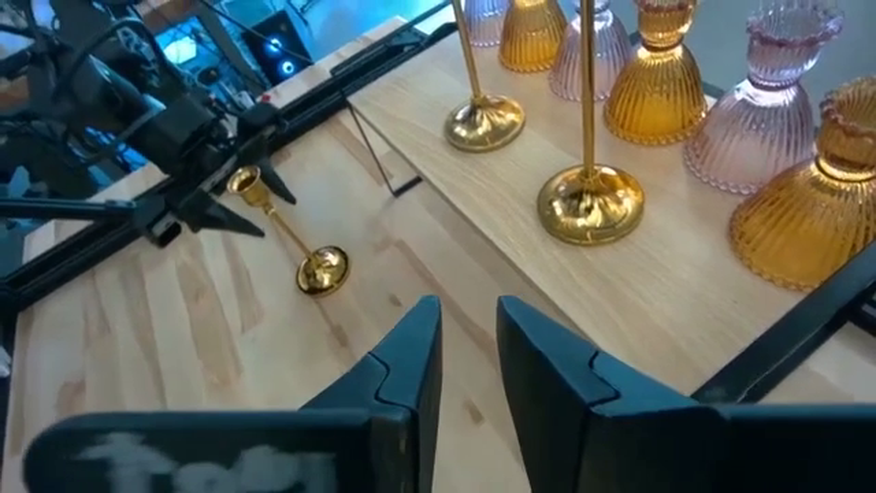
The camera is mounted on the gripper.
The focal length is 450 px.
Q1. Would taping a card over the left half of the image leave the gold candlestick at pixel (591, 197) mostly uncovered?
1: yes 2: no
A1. 1: yes

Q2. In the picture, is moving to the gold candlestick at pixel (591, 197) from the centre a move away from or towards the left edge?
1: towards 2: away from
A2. 2: away from

